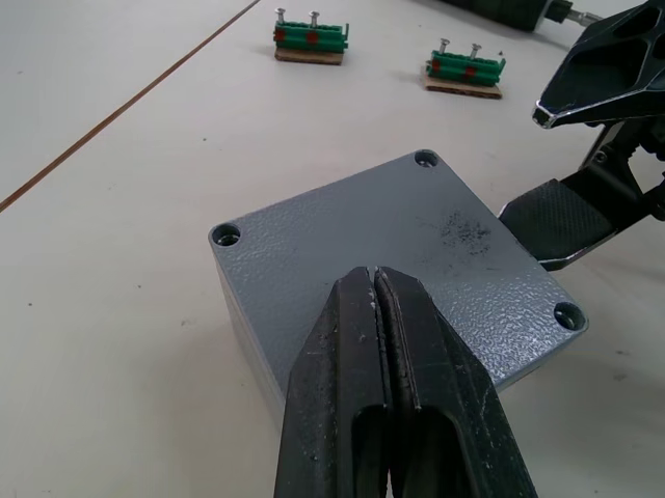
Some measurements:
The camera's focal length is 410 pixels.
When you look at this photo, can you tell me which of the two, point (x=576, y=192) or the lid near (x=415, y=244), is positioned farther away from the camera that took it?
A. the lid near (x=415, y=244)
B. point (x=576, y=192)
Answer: B. point (x=576, y=192)
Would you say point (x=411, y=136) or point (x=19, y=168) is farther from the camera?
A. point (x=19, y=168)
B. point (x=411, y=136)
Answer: B. point (x=411, y=136)
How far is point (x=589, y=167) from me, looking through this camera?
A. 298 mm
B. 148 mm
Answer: B. 148 mm
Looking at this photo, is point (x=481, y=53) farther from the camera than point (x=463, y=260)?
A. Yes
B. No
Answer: A. Yes
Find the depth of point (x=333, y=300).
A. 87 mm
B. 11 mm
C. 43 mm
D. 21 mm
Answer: A. 87 mm
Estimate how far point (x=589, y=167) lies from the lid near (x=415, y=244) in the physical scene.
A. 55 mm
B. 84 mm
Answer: B. 84 mm
